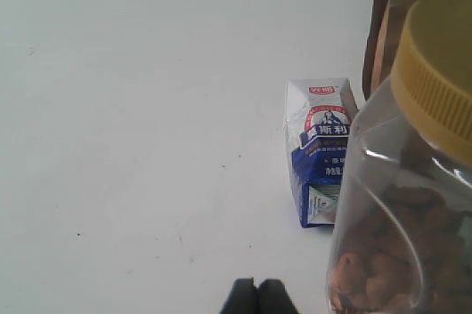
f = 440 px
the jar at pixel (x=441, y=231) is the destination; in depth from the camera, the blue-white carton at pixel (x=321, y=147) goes closer
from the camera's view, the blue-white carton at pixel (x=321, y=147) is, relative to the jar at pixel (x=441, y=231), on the left.
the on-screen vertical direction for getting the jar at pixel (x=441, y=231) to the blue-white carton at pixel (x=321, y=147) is up
